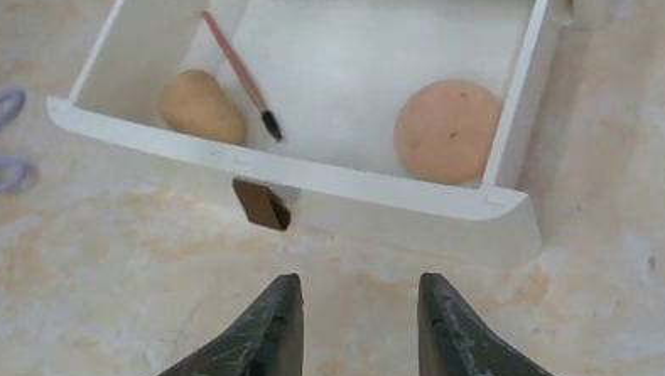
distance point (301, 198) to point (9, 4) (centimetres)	35
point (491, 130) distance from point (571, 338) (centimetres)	11
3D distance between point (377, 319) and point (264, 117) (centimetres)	14
